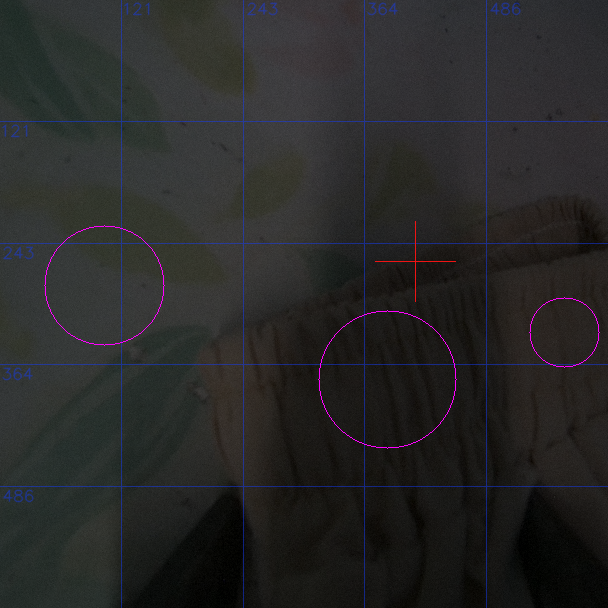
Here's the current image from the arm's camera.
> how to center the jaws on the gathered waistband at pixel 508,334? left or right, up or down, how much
3.6 centimeters right and 2.6 centimeters up should do it.
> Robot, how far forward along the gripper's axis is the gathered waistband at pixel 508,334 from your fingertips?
About 2.5 centimeters along the axis.
